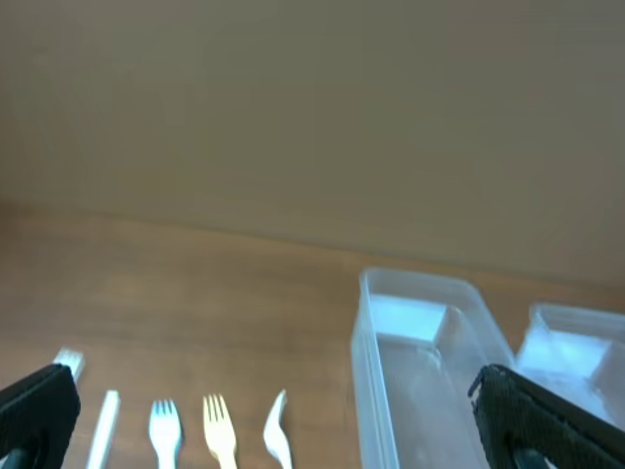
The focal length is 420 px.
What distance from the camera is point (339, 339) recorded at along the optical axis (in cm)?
51.5

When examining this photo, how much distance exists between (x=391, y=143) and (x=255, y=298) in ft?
0.936

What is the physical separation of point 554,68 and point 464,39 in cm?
12.2

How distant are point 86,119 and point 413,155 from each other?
18.60 inches

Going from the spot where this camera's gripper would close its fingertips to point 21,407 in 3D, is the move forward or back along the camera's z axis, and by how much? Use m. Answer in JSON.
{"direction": "back", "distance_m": 0.023}

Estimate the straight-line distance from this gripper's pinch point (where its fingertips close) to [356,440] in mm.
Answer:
348

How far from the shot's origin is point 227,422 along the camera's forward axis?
388 millimetres

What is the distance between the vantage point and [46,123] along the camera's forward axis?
0.588 meters

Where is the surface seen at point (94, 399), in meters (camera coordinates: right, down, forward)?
(-0.207, 0.157, 0.384)

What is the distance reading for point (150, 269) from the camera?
0.570 meters

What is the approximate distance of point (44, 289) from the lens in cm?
49.7

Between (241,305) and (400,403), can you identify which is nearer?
(400,403)

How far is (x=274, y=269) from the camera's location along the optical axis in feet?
2.034

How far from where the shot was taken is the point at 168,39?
1.743 ft

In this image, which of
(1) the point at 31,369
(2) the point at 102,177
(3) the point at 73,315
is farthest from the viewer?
(2) the point at 102,177

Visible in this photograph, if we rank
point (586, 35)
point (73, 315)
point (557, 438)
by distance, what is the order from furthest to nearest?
point (586, 35)
point (73, 315)
point (557, 438)

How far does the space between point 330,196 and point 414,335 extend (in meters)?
0.241

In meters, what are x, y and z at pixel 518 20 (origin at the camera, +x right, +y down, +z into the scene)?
(0.245, -0.256, 0.521)

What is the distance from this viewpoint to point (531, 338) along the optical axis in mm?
478

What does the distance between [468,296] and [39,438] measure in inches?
17.98

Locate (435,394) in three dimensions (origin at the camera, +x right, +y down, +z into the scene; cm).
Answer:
(13.2, 17.3, 46.7)

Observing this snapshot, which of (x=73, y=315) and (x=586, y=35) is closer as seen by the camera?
(x=73, y=315)

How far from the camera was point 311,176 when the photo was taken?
63.1 centimetres

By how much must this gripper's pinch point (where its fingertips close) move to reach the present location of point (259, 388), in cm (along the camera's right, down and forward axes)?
(-4.6, 12.4, 33.5)

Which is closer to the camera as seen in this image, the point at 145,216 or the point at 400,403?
the point at 400,403

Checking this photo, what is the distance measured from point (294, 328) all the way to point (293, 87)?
0.314 meters

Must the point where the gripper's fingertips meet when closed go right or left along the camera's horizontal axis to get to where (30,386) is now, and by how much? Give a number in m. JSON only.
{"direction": "left", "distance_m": 0.045}
